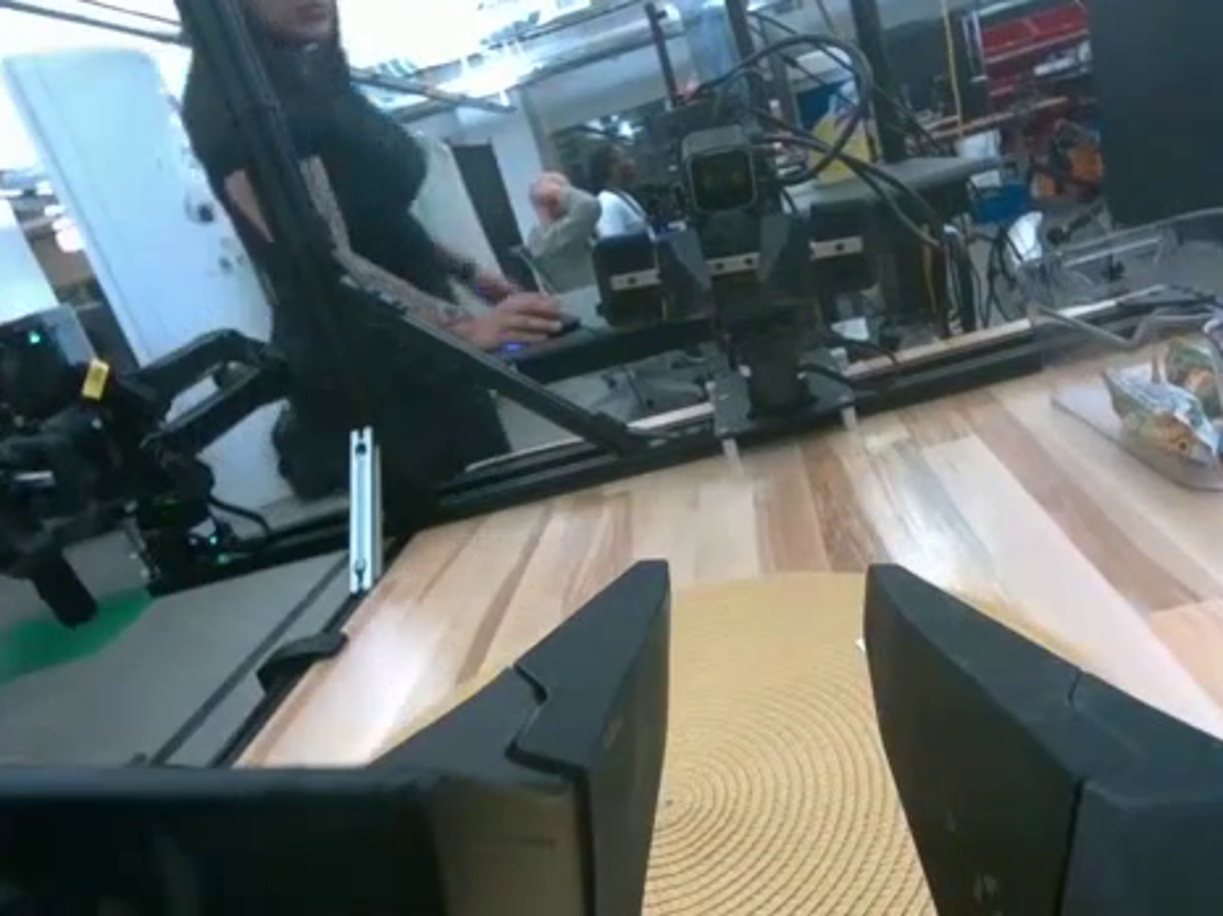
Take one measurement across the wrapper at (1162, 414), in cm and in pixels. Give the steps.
True size ≈ 4.2 cm
Edge pixels: (1151, 449), (1172, 384)
Apparent size = √((1172 − 1151)² + (449 − 384)²) = 68 px
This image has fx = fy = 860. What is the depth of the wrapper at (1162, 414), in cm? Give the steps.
Depth = focal length × true size ÷ apparent size = 860 × 4.2 ÷ 68 = 53.1 cm
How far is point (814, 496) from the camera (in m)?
0.624
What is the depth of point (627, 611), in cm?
8.8
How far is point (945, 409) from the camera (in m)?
0.721
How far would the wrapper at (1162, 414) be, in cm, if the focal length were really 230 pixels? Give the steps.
Depth = focal length × true size ÷ apparent size = 230 × 4.2 ÷ 68 = 14.2 cm
